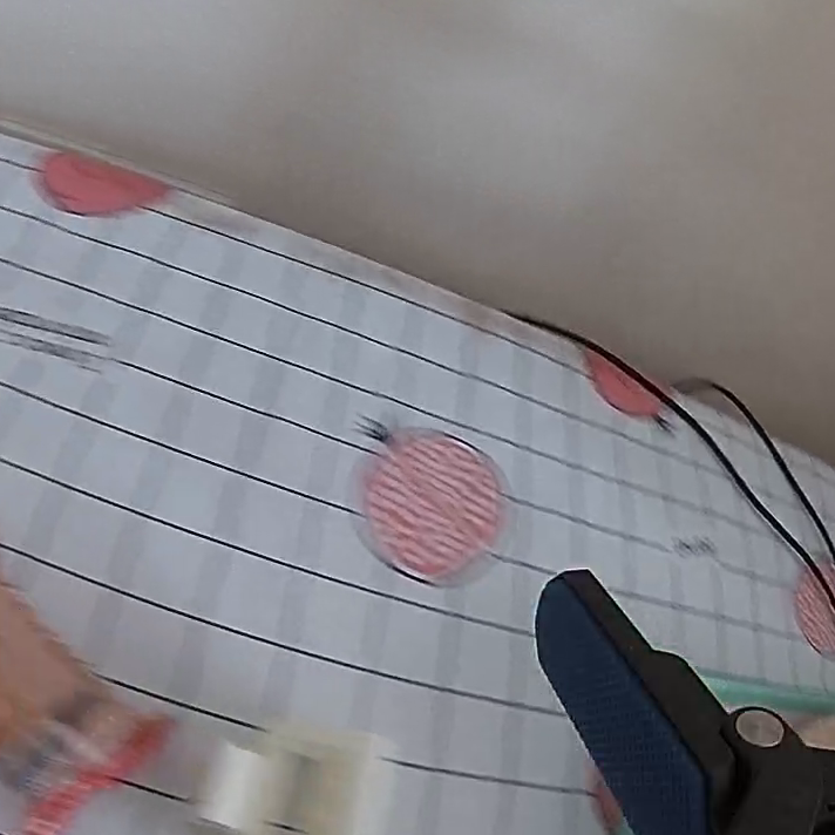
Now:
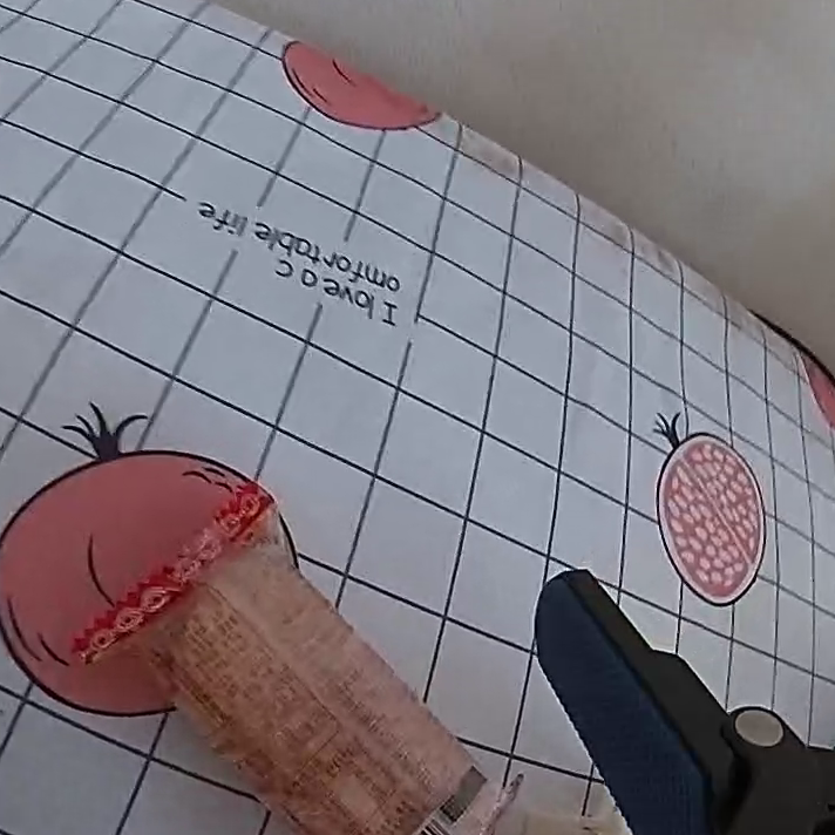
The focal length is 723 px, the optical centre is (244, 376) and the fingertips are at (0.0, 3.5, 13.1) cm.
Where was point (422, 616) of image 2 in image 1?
[93, 587]
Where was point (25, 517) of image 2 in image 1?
out of view
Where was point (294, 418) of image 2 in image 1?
[1, 445]
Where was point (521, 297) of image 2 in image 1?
[223, 335]
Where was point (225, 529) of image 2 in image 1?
out of view
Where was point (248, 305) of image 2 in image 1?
out of view
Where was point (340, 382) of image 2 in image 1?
[42, 418]
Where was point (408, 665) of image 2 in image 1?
[75, 626]
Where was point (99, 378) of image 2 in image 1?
out of view
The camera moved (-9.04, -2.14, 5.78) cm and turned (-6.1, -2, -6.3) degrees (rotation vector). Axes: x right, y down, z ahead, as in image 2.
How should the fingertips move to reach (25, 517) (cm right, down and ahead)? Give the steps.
In image 1: out of view, so can't triangulate
Estimated depth ≈ 15.5 cm
Right of the camera ≈ -4.9 cm
Down from the camera ≈ 3.2 cm
Offset = (right, down, depth) - fingertips = (-4.9, 3.2, 15.5) - (0.0, 3.5, 13.1) = (-4.9, -0.3, 2.4) cm
Is that point where the fingertips would close? no
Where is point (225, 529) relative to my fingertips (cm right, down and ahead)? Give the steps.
In image 1: out of view, so can't triangulate
Estimated depth ≈ 15.2 cm
Right of the camera = (x - centre x) * depth / focal length = (225 - 244) * 15.2 / 723 = -0.4 cm
Down from the camera = (y - centre y) * depth / focal length = (529 - 376) * 15.2 / 723 = 3.2 cm
Offset = (right, down, depth) - fingertips = (-0.4, 3.2, 15.2) - (0.0, 3.5, 13.1) = (-0.4, -0.3, 2.1) cm
Is that point where the fingertips would close? no
